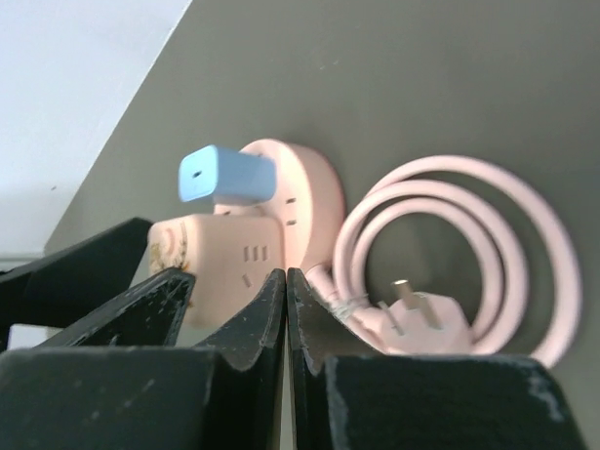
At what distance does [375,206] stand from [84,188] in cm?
59.2

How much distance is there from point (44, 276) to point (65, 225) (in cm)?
59.7

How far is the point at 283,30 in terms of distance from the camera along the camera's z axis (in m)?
0.284

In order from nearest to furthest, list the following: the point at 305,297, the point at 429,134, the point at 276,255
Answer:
the point at 305,297 → the point at 429,134 → the point at 276,255

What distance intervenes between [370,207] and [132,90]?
40.7 cm

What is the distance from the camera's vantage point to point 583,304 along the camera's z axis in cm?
14.6

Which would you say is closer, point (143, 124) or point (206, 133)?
point (206, 133)

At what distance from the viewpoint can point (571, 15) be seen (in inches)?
6.06

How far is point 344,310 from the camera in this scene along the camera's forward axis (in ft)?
0.669

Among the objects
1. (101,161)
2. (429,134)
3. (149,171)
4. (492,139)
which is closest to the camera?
(492,139)

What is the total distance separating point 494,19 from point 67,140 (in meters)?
0.562

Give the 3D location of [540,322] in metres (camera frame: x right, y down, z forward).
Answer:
(0.098, 0.040, 0.156)

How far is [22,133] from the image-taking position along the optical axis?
1.659 ft

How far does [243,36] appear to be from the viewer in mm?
322

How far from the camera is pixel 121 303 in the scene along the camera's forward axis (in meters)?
0.152

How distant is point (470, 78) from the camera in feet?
0.597

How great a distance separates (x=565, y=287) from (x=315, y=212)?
121 millimetres

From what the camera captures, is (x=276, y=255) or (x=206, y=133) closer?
(x=276, y=255)

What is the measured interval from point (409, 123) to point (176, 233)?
0.136 m

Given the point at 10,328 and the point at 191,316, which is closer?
the point at 191,316

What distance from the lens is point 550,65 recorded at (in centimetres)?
15.8

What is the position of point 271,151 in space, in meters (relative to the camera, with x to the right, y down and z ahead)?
(-0.018, -0.046, 0.239)

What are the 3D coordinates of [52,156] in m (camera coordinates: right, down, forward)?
(-0.373, -0.103, 0.566)
